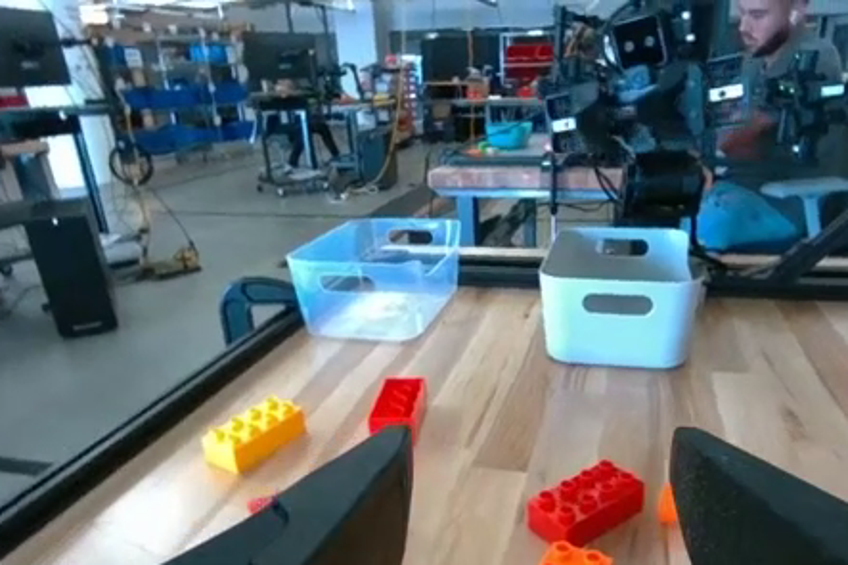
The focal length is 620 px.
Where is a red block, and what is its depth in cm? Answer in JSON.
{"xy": [596, 498], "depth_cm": 34.0}
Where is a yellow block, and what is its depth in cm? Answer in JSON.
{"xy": [238, 443], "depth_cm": 40.9}
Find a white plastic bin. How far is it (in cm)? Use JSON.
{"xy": [621, 286], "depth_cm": 51.0}
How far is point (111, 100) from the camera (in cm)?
374.7
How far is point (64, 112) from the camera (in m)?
3.345
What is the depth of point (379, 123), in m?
4.959
